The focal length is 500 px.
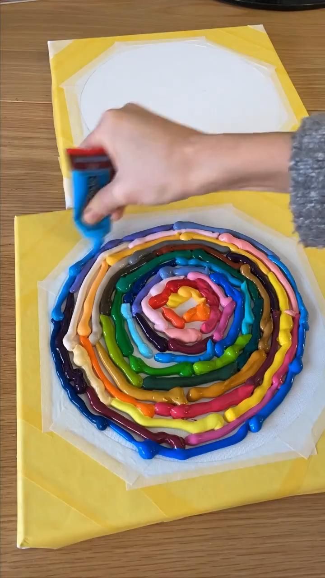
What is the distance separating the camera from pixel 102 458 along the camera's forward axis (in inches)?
15.8

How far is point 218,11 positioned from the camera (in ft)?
2.46

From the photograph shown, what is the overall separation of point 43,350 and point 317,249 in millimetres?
303

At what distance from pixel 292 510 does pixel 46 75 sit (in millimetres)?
595

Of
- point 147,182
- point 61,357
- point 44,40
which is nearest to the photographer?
point 147,182

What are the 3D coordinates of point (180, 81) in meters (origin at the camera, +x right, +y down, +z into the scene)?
(0.03, -0.28, 0.68)

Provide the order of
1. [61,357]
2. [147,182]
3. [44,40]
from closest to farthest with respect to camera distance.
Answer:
1. [147,182]
2. [61,357]
3. [44,40]

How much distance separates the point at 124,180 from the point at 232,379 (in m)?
0.20

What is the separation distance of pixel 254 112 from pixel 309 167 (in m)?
0.33

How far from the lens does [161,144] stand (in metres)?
0.36

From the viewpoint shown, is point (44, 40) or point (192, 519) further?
point (44, 40)

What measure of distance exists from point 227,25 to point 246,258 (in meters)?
0.42

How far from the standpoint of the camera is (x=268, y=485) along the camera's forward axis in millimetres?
398

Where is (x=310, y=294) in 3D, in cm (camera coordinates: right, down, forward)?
(15, 1, 50)

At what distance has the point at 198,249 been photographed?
0.52 m

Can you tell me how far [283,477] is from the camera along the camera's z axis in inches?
15.9

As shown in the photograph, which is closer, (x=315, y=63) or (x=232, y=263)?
(x=232, y=263)

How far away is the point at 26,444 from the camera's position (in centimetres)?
40

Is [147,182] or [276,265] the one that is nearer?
[147,182]

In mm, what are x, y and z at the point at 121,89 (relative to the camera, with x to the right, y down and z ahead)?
(-56, -269, 667)

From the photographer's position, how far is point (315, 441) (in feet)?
1.39

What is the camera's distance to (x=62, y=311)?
0.47 metres

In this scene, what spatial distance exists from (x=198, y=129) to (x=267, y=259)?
8.4 inches
